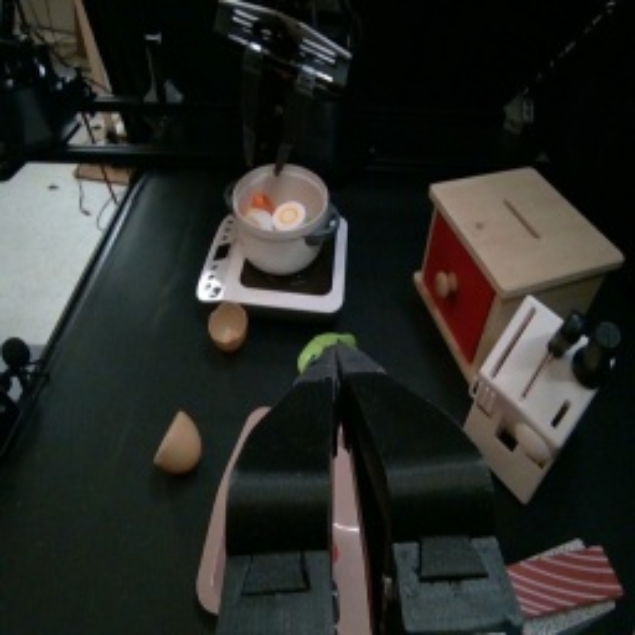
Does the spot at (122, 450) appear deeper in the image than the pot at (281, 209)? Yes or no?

no

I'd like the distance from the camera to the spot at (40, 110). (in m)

0.611 metres

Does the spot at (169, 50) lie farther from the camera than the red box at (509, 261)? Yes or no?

yes

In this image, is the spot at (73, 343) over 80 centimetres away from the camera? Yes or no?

no

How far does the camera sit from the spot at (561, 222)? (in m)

0.409 metres

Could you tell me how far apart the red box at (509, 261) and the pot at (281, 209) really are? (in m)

0.270 metres

